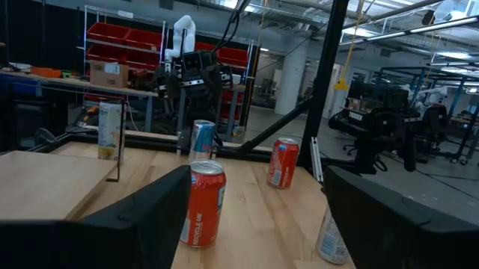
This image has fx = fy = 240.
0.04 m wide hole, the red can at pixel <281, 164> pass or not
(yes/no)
No.

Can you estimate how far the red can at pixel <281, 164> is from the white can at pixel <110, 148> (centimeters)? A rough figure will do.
Approximately 41 cm.

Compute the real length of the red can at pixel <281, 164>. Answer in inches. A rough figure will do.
Around 5 in, longest side.

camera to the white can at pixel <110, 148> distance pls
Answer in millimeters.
Maybe 549 mm.

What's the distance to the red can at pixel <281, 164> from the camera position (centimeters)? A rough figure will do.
Estimated at 61 cm.

